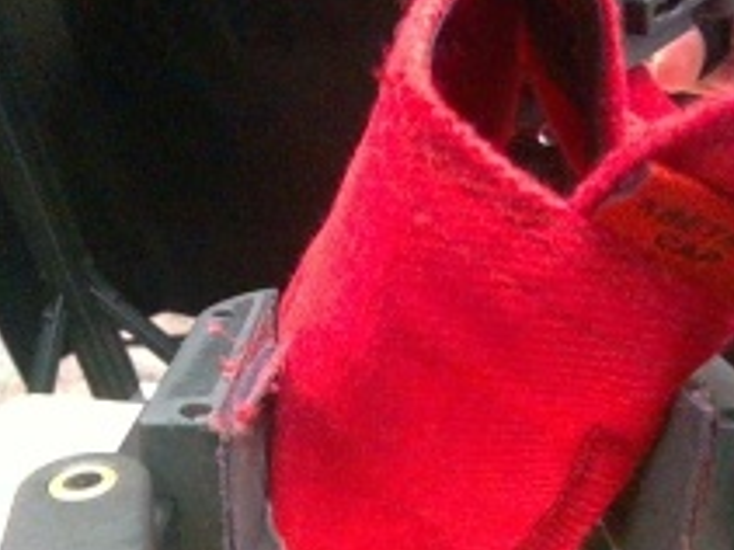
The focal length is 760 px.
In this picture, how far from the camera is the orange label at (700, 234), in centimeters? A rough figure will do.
8 centimeters
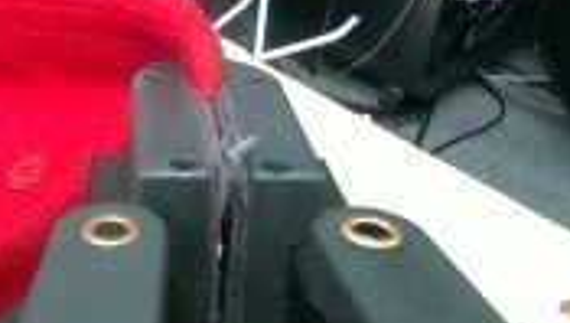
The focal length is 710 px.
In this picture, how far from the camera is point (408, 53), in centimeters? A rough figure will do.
195 centimeters
